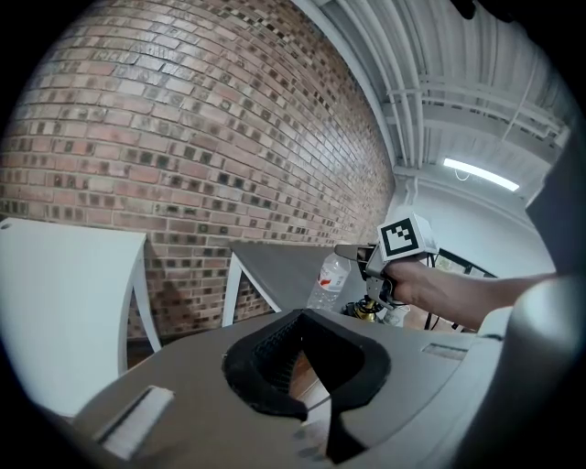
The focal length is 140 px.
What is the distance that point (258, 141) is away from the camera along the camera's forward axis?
58.2cm

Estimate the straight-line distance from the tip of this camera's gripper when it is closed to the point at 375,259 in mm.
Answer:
163

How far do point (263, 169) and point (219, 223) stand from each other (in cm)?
35.0

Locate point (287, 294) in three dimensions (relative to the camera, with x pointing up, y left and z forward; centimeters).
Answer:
(-19.3, 2.9, 43.7)

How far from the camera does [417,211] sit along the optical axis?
7.902 feet

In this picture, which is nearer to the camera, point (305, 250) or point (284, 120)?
point (284, 120)

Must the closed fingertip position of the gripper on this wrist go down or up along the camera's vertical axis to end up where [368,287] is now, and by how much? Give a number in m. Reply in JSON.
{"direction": "down", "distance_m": 0.043}

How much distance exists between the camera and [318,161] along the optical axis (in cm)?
89.2

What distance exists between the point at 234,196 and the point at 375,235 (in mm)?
2953

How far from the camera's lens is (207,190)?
1.711 ft

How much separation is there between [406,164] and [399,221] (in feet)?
9.568

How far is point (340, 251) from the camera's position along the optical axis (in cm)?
29.7

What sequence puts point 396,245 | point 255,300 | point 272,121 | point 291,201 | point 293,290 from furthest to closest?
point 255,300, point 291,201, point 272,121, point 293,290, point 396,245

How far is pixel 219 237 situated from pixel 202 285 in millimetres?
293

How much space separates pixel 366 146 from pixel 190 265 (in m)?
1.849

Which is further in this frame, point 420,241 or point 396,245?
point 396,245

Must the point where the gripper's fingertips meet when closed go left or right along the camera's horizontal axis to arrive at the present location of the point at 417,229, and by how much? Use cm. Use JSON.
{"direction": "right", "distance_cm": 16.9}

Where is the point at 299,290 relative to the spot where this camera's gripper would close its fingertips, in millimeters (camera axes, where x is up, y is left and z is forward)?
(-144, -3, 370)

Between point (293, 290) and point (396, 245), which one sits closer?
point (396, 245)

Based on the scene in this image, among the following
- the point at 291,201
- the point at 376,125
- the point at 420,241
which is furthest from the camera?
the point at 376,125

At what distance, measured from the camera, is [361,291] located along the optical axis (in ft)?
2.024

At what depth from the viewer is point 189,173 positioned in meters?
0.447

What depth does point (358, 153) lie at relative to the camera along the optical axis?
1202mm

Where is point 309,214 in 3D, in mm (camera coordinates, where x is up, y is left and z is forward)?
(165, -100, 1043)

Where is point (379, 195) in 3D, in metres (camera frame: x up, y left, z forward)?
(0.686, -1.385, 2.066)

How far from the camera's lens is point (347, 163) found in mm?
1131

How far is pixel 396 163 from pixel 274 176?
2.824 meters
